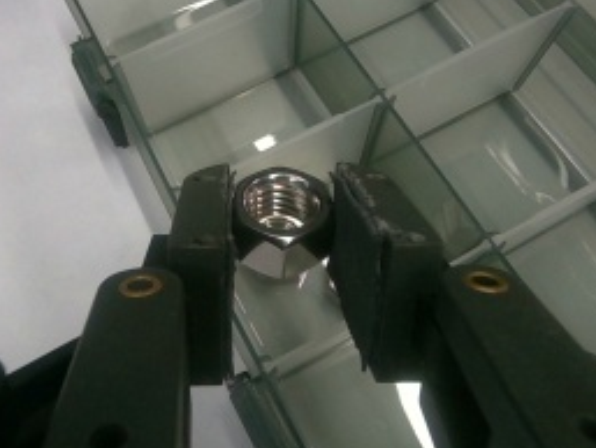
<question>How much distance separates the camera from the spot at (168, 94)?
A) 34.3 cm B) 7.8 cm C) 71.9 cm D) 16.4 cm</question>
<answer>D)</answer>
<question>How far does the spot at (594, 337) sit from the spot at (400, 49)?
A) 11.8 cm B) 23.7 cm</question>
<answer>A)</answer>
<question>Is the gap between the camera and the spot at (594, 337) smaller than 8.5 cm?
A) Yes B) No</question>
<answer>B)</answer>
